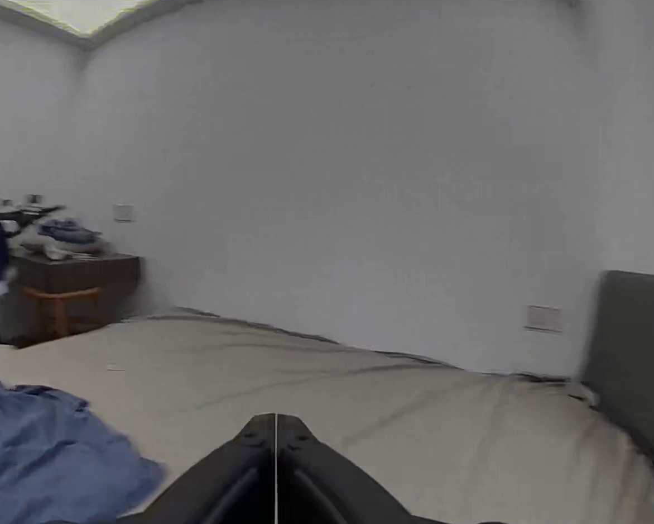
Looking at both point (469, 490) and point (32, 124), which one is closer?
point (469, 490)

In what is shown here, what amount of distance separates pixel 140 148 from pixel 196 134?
41.5 cm

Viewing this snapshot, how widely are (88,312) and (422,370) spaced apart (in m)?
1.609

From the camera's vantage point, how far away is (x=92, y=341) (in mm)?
902

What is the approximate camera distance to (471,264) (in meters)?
1.210

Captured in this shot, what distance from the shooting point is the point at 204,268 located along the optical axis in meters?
1.504

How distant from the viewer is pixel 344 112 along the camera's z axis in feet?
4.255

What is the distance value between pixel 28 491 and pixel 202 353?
0.755m

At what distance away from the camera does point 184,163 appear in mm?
1498

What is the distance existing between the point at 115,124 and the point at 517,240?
7.520 feet

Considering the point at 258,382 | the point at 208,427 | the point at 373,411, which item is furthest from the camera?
the point at 258,382

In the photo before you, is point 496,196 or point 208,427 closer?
point 208,427

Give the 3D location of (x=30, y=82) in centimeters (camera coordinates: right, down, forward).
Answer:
(-197.2, -134.9, 131.3)

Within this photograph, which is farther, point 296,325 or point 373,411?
point 296,325

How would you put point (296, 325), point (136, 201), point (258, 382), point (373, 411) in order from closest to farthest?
point (373, 411), point (258, 382), point (296, 325), point (136, 201)

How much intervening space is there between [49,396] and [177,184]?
4.135 feet

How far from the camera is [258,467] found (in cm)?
7.5

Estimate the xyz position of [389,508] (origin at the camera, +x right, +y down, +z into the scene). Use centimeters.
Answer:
(1.7, 5.5, 5.7)

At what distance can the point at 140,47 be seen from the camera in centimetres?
154.9

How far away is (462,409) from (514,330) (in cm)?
51.8

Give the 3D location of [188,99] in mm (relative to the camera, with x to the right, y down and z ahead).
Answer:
(-714, -903, 1474)

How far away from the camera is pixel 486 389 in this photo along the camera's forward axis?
100.4 cm

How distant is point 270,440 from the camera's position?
88 mm
